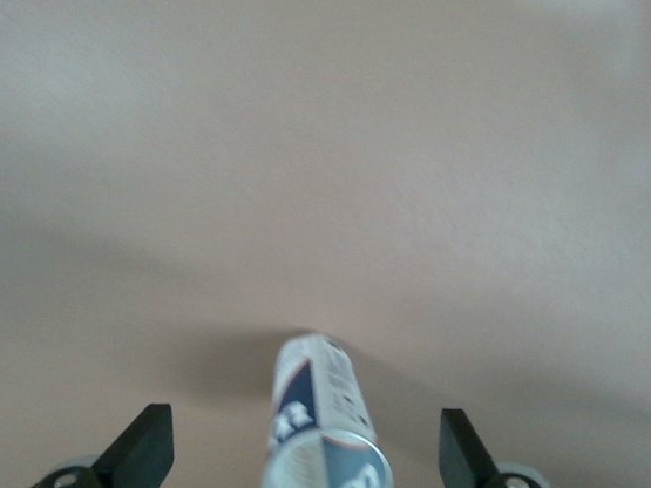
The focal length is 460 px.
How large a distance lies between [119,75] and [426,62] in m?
0.291

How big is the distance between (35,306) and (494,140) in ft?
1.588

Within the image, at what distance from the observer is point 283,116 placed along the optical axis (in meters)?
0.443

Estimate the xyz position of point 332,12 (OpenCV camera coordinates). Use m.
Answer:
(0.007, -0.218, 0.435)

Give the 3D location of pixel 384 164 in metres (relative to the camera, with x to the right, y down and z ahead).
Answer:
(0.059, -0.078, 0.456)

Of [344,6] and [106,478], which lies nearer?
[106,478]

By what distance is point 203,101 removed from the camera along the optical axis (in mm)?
436

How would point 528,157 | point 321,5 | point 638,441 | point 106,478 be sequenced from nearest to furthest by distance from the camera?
point 106,478, point 321,5, point 528,157, point 638,441

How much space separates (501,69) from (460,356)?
298 mm

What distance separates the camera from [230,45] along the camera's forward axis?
432 mm

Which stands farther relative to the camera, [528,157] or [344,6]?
[528,157]

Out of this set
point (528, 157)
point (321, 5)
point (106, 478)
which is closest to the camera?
point (106, 478)

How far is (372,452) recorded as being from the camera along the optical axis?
11.13 inches

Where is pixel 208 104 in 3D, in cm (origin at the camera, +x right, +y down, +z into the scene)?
(-11.1, -13.1, 43.6)

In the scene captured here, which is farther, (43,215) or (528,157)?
(528,157)

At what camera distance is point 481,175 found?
46.4cm

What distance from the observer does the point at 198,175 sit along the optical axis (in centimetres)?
44.3

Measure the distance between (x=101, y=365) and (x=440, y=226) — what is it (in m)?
0.371

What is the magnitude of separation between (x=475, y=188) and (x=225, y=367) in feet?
1.037

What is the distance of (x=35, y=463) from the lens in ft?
1.508

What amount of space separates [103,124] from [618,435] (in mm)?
648

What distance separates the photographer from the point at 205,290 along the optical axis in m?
0.455

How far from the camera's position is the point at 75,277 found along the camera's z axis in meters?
0.444
